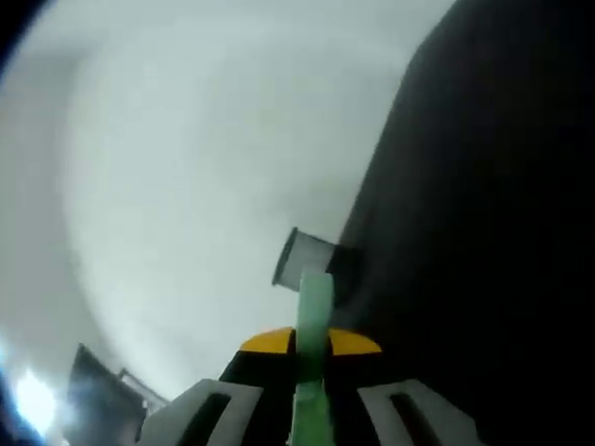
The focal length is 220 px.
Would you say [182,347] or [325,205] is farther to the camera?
[182,347]

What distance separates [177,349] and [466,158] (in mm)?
1328

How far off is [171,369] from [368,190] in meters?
1.593

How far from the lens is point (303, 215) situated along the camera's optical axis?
557 millimetres

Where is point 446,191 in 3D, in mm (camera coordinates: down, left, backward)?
(-21, -96, -118)

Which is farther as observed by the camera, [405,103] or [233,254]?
[233,254]

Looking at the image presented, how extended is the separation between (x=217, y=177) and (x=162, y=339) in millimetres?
996

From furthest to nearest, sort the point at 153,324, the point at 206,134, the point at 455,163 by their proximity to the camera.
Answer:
the point at 153,324 > the point at 206,134 > the point at 455,163

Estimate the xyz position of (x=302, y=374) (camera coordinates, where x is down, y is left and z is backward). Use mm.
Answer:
(64, -1, -77)

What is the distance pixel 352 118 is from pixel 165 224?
649mm

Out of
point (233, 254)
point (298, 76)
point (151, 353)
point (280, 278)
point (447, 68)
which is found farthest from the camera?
point (151, 353)

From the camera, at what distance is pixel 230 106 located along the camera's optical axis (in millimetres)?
491

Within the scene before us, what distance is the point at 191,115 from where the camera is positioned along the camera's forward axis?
0.513 m

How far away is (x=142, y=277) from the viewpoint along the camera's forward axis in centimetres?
76.8

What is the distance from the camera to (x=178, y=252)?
0.673 m

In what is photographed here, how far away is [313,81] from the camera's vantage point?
44.1cm

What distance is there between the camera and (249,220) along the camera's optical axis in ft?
1.924

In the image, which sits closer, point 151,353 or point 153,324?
point 153,324

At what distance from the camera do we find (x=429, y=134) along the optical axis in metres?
0.171

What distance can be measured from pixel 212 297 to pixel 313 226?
454 millimetres

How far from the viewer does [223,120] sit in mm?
506

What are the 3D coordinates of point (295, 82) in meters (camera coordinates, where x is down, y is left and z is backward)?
(-0.333, 0.009, -0.448)

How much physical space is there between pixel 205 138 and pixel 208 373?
46.11 inches
